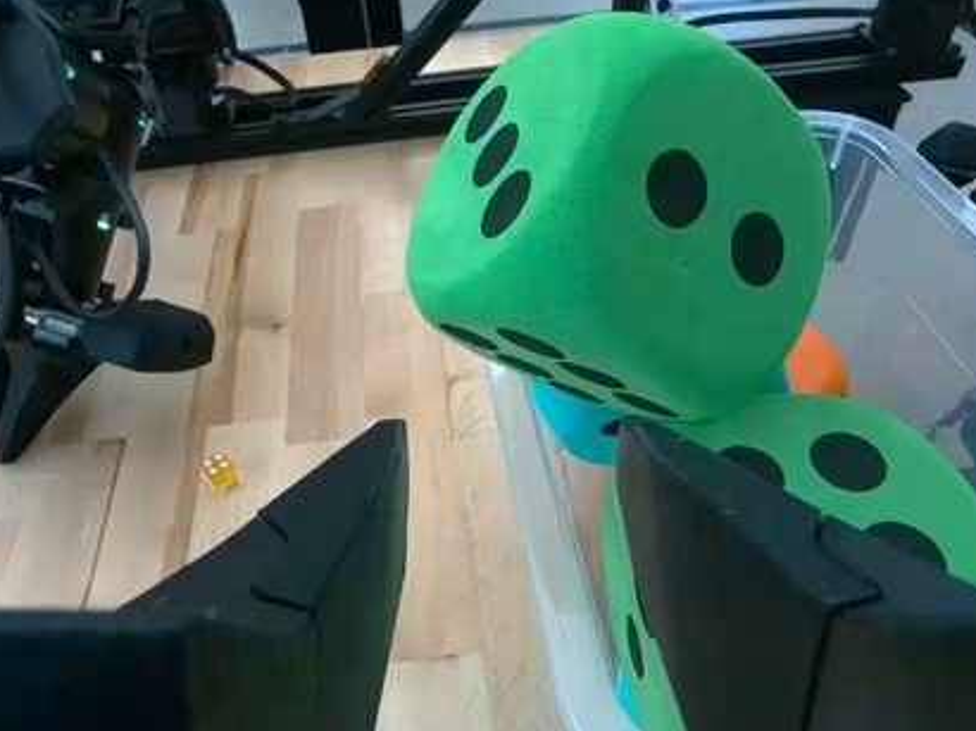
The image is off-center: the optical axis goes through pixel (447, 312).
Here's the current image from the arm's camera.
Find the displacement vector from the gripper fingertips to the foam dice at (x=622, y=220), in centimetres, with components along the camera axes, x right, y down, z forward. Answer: (2.6, -3.8, 4.9)
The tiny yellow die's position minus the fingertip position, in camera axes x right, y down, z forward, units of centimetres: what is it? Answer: (-12.6, 6.3, 28.5)
